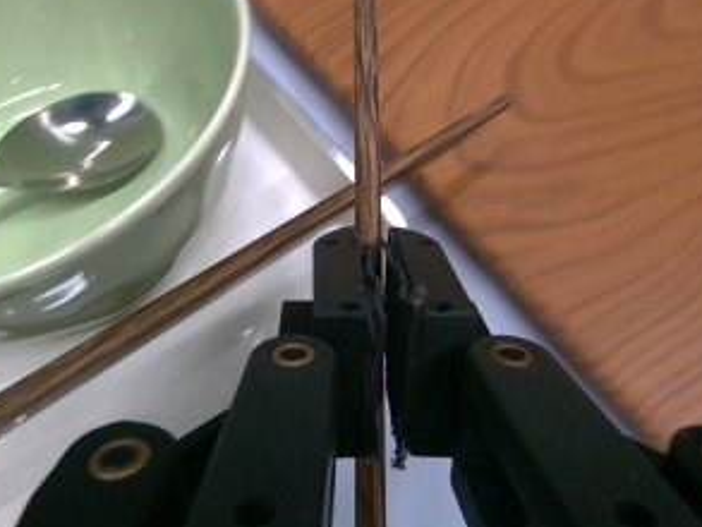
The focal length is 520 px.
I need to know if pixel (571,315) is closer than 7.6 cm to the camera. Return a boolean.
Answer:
False
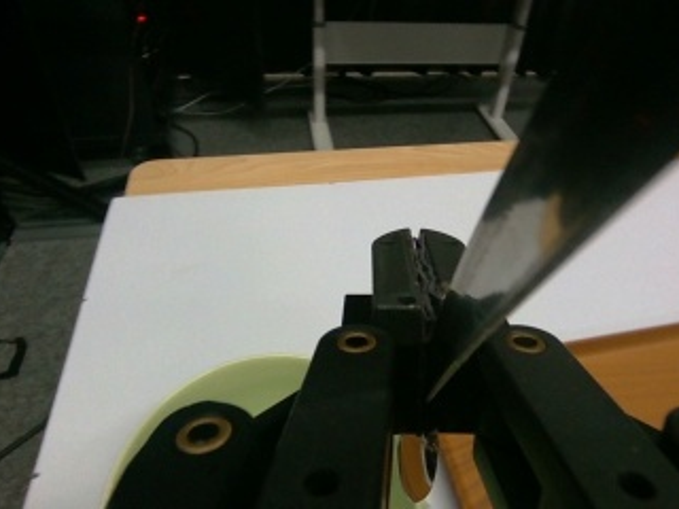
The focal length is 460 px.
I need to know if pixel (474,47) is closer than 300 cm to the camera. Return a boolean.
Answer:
True
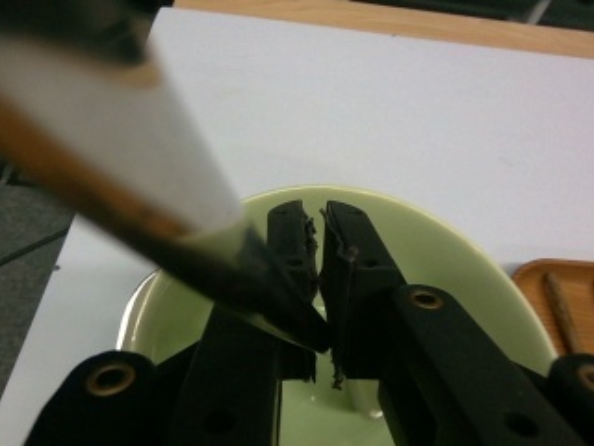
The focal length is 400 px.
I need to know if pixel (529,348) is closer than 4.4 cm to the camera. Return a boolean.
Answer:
False
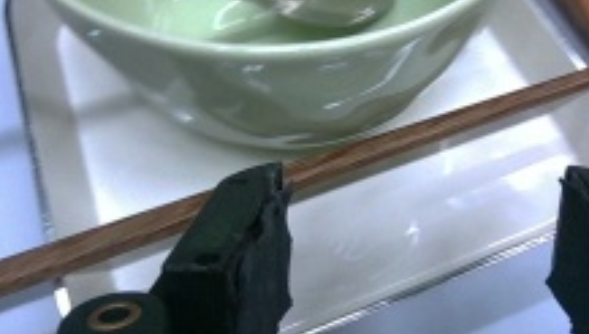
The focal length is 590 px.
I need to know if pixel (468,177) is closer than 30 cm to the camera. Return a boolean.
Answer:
True
